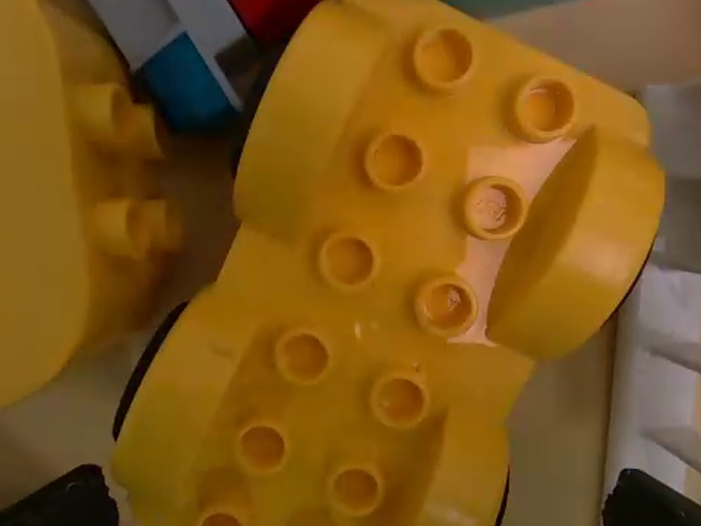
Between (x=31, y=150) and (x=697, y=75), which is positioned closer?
(x=31, y=150)

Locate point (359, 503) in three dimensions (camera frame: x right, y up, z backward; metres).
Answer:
(0.001, -0.035, -0.081)

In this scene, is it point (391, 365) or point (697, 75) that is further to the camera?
point (697, 75)

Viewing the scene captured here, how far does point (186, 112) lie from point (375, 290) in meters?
0.045

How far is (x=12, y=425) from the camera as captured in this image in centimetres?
11.4

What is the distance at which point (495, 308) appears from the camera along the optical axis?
78mm

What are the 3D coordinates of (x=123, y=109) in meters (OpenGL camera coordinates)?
(-0.033, 0.022, -0.084)

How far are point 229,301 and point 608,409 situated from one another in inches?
3.09

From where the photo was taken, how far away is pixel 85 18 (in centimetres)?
10.4

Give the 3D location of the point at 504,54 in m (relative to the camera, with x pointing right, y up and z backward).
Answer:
(0.020, 0.027, -0.076)

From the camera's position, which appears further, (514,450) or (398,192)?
(514,450)

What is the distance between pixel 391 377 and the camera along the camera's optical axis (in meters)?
0.079

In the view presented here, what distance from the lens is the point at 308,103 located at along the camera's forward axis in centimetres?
7.1

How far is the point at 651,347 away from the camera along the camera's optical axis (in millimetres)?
104

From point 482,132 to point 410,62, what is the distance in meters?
0.013

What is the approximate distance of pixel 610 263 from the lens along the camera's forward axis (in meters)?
0.068

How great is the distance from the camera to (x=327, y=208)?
0.257 feet

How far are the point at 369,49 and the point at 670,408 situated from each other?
85 millimetres

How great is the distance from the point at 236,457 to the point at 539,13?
91 millimetres

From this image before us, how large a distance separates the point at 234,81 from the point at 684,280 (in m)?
0.085

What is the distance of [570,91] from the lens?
0.073 m
